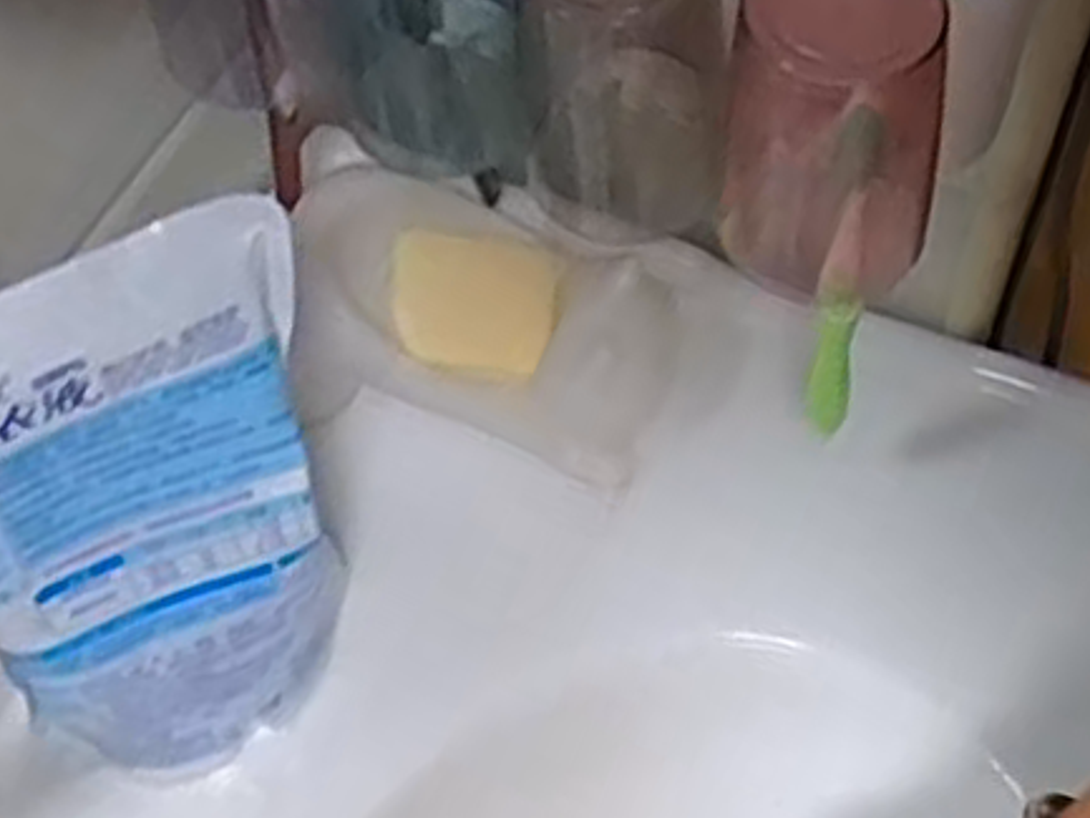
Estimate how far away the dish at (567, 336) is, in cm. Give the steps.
Edges: (297, 277), (676, 368)
Real span ≈ 15.1 cm
Span in pixels = √((676 − 297)² + (368 − 277)²) = 390 px
Focal length ≈ 1520 px
Depth = focal length × real span ÷ span in pixels = 1520 × 15.1 ÷ 390 = 58.9 cm
